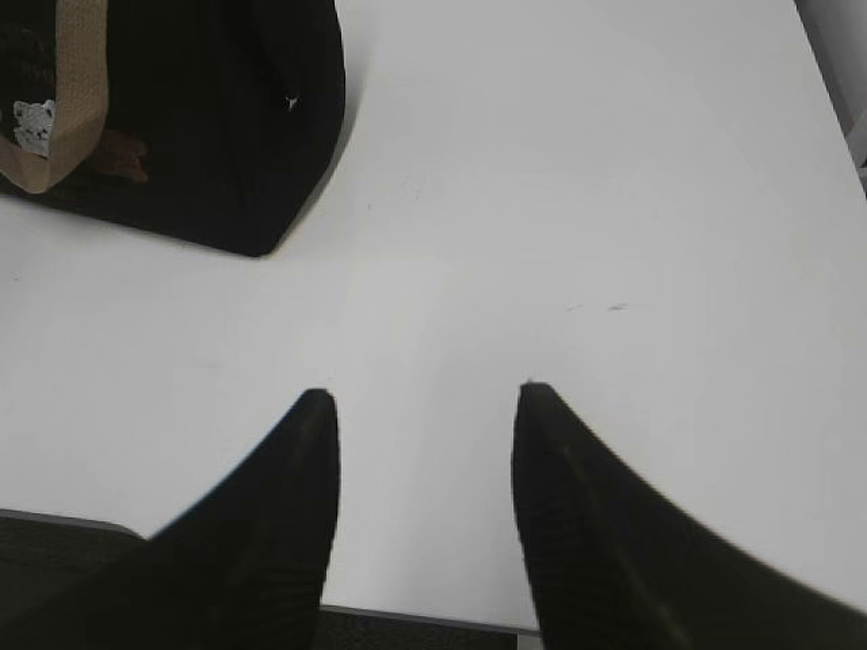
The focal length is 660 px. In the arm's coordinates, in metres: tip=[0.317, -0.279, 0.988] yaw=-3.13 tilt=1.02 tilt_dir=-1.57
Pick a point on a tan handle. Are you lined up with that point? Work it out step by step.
Tan handle: at (76, 114)
Spot straight below the gripper: (416, 627)
Gap right in the image ≈ -0.170 m
Gap up in the image ≈ 0.219 m
Image right, in the arm's axes = (cos(yaw), sin(yaw)) = (cos(-3.13), sin(-3.13)) = (-1.000, -0.012)
Image up, in the arm's axes = (-sin(yaw), cos(yaw)) = (0.012, -1.000)
Move = gap right · image right + gap up · image up = -0.170 · (-1.000, -0.012) + 0.219 · (0.012, -1.000) = (0.173, -0.217) m
Goal = tip + move = (0.317, -0.279) + (0.173, -0.217) = (0.490, -0.496) m
Distance to move = √(0.173² + (-0.217)²) = 0.278 m
Lined up (within 0.02 m)? 0.278 ≥ 0.02, so no
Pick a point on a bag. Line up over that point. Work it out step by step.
Bag: at (179, 118)
Spot straight below the gripper: (416, 627)
Gap right in the image ≈ -0.122 m
Gap up in the image ≈ 0.223 m
Image right, in the arm's axes = (cos(yaw), sin(yaw)) = (cos(-3.13), sin(-3.13)) = (-1.000, -0.012)
Image up, in the arm's axes = (-sin(yaw), cos(yaw)) = (0.012, -1.000)
Move = gap right · image right + gap up · image up = -0.122 · (-1.000, -0.012) + 0.223 · (0.012, -1.000) = (0.125, -0.222) m
Goal = tip + move = (0.317, -0.279) + (0.125, -0.222) = (0.442, -0.501) m
Distance to move = √(0.125² + (-0.222)²) = 0.255 m
Lined up already (within 0.02 m)? 0.255 ≥ 0.02, so no
